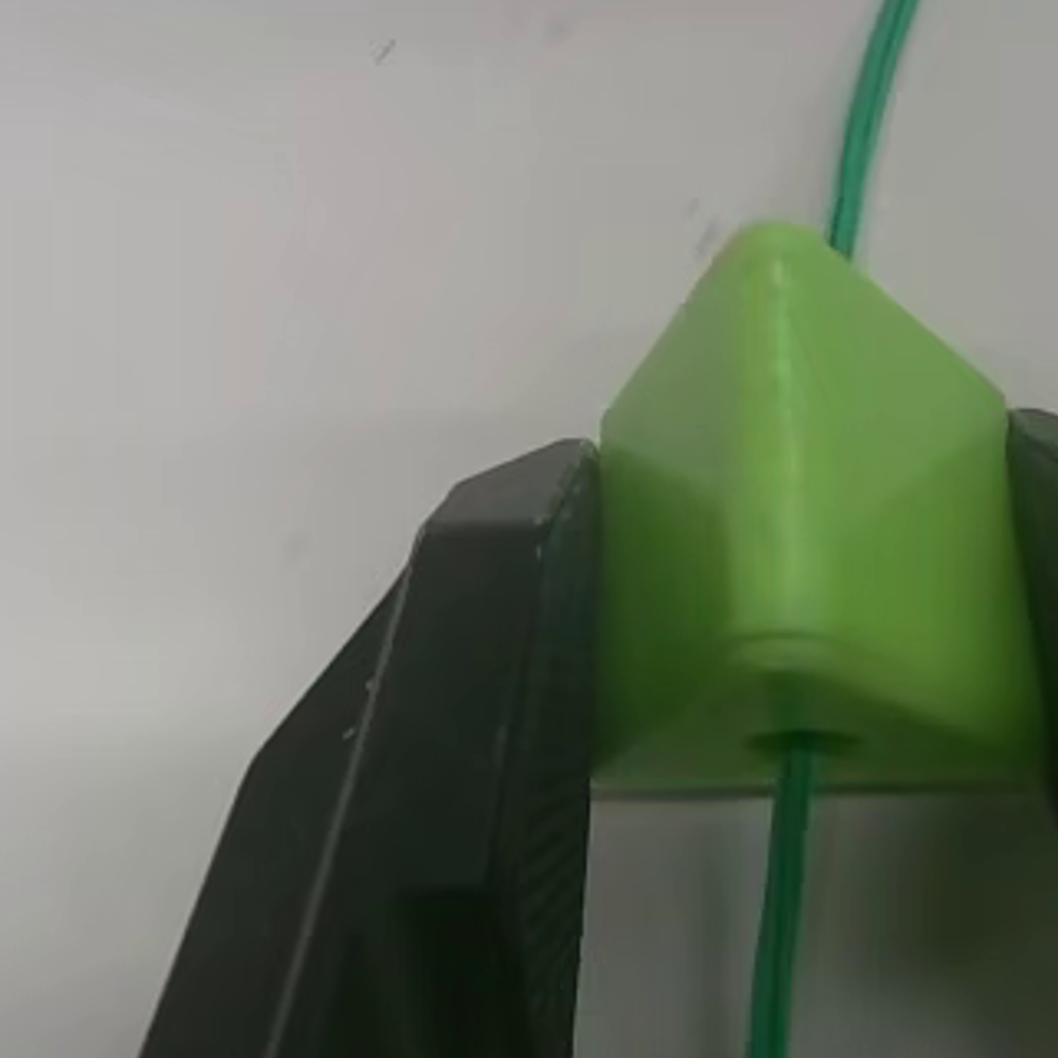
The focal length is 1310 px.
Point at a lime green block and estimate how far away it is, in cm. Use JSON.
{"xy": [812, 578], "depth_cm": 7.3}
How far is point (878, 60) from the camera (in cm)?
12.6
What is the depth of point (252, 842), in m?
0.06
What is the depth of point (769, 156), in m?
0.13
